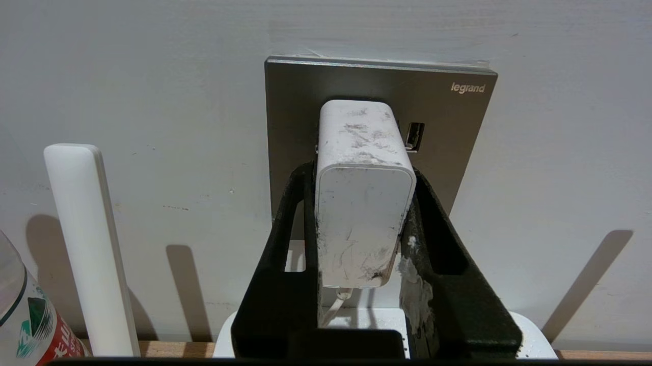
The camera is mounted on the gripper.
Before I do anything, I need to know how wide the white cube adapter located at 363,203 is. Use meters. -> Probably around 0.030 m.
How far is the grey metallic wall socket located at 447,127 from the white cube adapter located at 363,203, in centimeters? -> Around 6.4 cm.
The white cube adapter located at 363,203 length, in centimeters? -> It comes to about 7.2 cm.
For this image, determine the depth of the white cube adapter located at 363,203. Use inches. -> Looks like 4.1 in.
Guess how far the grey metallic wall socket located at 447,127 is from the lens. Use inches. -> The depth is 5.6 in.
